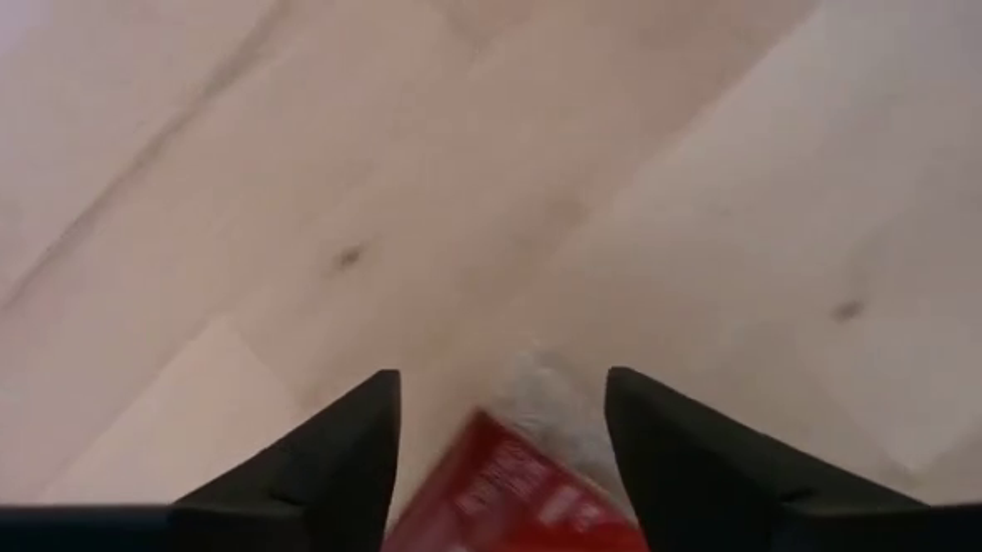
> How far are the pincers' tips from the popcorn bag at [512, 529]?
roughly 3.4 centimetres
